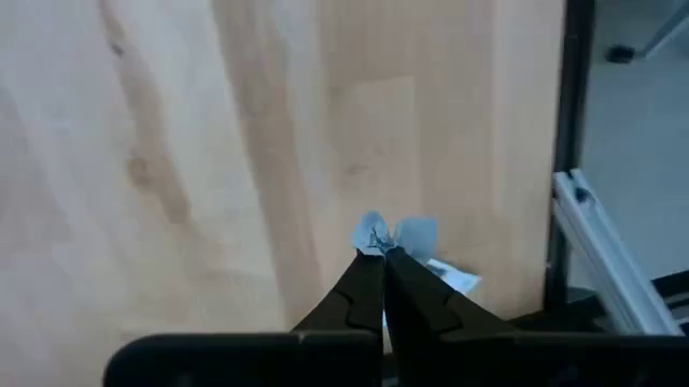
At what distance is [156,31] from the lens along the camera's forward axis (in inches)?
5.90

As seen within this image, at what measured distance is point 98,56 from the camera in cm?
14.8

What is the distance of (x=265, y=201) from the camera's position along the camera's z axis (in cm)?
18.4

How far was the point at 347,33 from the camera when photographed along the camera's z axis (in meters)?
0.166

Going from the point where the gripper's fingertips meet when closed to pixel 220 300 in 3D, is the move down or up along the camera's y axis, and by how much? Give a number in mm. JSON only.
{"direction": "down", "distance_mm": 39}

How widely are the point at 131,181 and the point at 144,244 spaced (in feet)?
0.112

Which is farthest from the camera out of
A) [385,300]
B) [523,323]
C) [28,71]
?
[523,323]

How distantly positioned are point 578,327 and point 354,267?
22.5 cm

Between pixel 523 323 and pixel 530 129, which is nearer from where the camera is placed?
pixel 530 129

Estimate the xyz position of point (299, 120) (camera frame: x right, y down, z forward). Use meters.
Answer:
(-0.024, -0.038, 0.174)

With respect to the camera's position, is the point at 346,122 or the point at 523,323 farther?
the point at 523,323

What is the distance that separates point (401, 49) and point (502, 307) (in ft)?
0.605

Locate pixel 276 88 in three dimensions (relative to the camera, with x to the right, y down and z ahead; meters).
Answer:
(-0.034, -0.052, 0.167)

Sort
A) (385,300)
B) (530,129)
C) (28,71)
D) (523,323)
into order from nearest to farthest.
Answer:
(385,300) < (28,71) < (530,129) < (523,323)

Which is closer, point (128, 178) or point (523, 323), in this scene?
point (128, 178)

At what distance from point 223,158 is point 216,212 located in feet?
0.094

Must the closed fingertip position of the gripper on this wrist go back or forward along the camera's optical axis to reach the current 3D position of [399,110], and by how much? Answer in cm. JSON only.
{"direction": "forward", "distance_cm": 7.3}

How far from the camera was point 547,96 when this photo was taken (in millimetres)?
197

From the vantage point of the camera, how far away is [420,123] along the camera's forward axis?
7.38 inches

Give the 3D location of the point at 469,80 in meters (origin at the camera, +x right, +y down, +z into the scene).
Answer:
(0.065, -0.063, 0.185)

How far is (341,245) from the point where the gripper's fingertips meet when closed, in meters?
0.093

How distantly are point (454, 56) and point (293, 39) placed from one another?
8.3 centimetres

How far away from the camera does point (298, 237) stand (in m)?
0.194

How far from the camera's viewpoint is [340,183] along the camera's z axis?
0.619 ft

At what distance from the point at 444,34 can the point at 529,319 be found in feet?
0.656

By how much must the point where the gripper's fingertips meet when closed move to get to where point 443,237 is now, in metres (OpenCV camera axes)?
(0.048, 0.005, 0.103)

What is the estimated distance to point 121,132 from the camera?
0.159 meters
